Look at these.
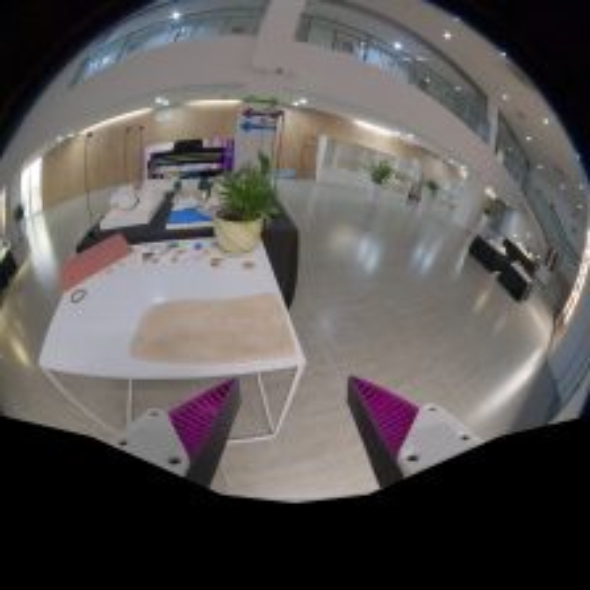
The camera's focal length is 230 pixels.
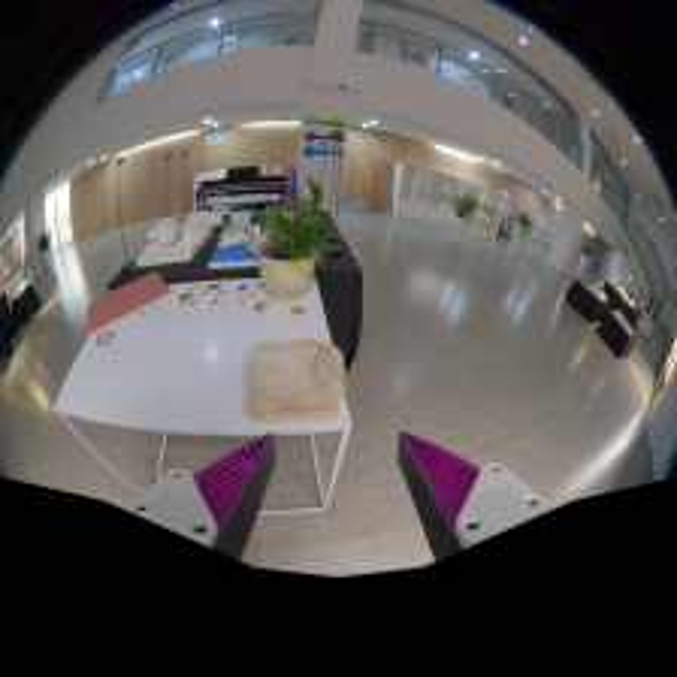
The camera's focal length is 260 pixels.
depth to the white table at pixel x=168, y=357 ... 0.6 meters
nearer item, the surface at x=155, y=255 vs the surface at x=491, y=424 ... the surface at x=155, y=255
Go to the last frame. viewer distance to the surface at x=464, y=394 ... 1.7 meters
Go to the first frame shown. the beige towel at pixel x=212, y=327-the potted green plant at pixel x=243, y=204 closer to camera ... the beige towel
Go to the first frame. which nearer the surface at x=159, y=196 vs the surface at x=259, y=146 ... the surface at x=159, y=196
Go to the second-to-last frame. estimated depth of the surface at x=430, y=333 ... 1.9 meters
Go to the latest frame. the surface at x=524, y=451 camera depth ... 1.3 meters
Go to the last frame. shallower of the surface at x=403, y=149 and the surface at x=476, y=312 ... the surface at x=476, y=312
